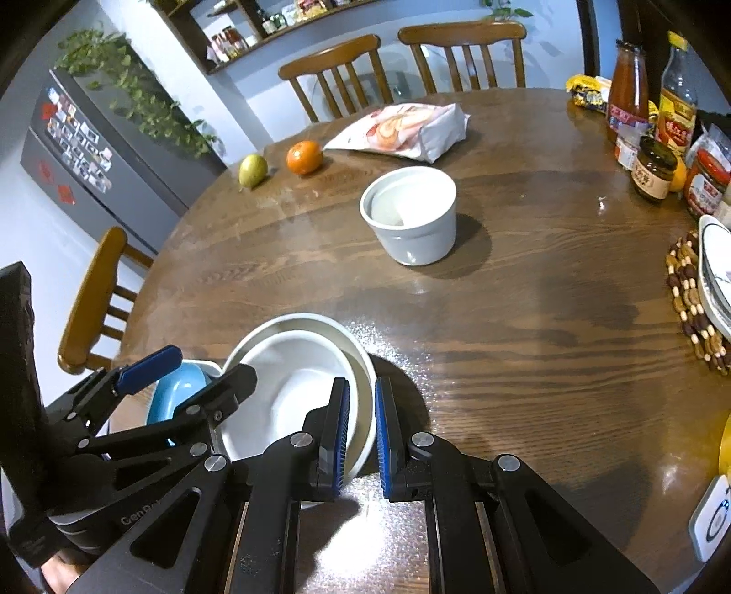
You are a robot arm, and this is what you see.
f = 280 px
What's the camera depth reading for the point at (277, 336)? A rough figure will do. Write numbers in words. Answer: two hundred twelve millimetres
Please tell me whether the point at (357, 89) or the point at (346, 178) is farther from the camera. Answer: the point at (357, 89)
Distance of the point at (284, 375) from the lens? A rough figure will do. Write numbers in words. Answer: two hundred twenty-nine millimetres
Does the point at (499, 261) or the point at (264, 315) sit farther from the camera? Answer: the point at (264, 315)
